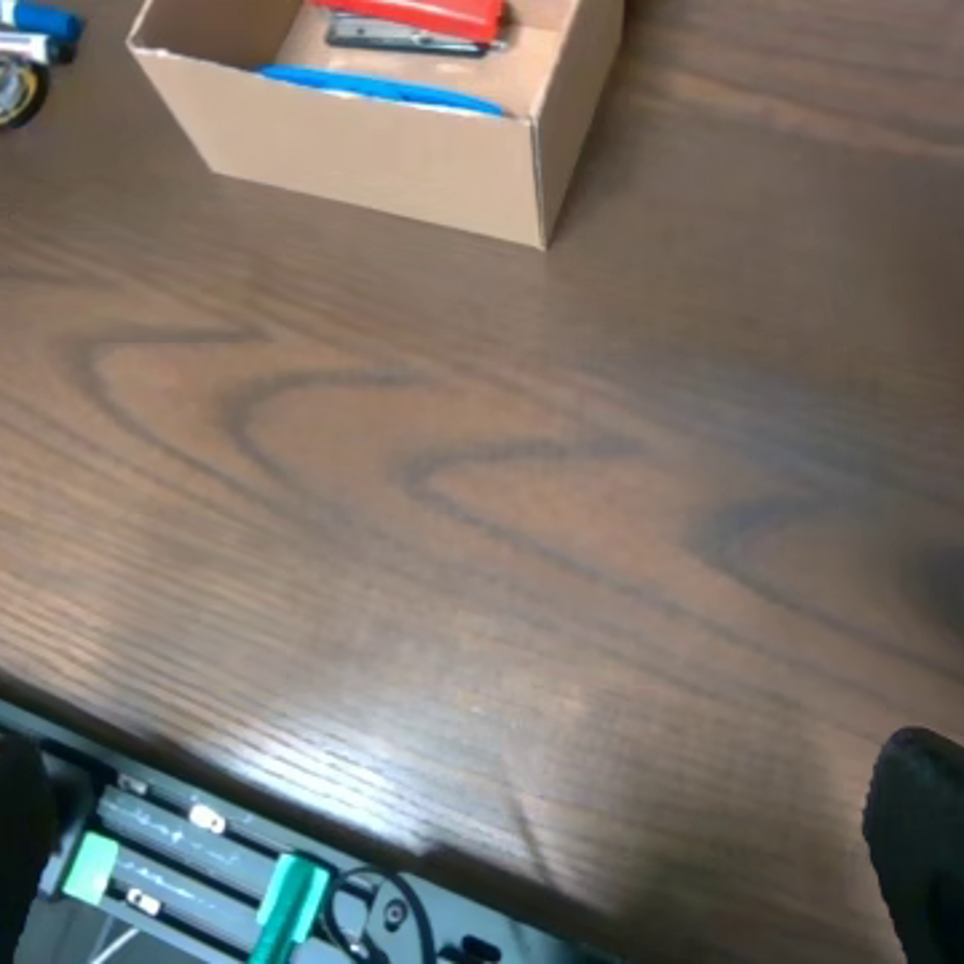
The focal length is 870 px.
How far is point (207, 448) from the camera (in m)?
0.431
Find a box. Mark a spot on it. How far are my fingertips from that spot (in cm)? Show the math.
Where the fingertips would meet: pixel (448, 797), depth ≈ 9.5 cm
Box: pixel (453, 170), depth ≈ 39.2 cm
Forward = object depth - fingertip depth = 39.2 - 9.5 = 29.7 cm
Right of the fingertips ≈ 0.2 cm
Down from the fingertips ≈ -17.4 cm
Straight-line distance = √(forward² + right² + down²) = √(29.7² + 0.2² + (-17.4)²) = 34.4 cm
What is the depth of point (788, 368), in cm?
40.1
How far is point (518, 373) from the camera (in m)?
0.419
